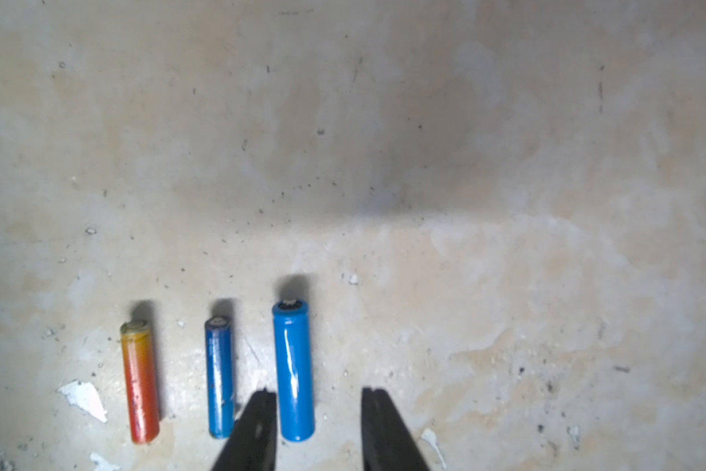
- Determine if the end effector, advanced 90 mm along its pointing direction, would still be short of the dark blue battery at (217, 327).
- no
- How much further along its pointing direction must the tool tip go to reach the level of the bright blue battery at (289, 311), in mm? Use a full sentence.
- Along the tool axis, the bright blue battery at (289, 311) sits beyond the tool tip by 47 mm.
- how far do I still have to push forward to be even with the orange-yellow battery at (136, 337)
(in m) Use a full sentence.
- The fingertips would draw even with the orange-yellow battery at (136, 337) after a forward move of 0.040 m.
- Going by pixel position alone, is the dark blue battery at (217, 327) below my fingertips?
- No.
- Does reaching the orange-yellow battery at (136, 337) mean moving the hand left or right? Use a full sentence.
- With respect to the fingers, the orange-yellow battery at (136, 337) is located on the left.
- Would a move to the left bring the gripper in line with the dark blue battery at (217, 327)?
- yes
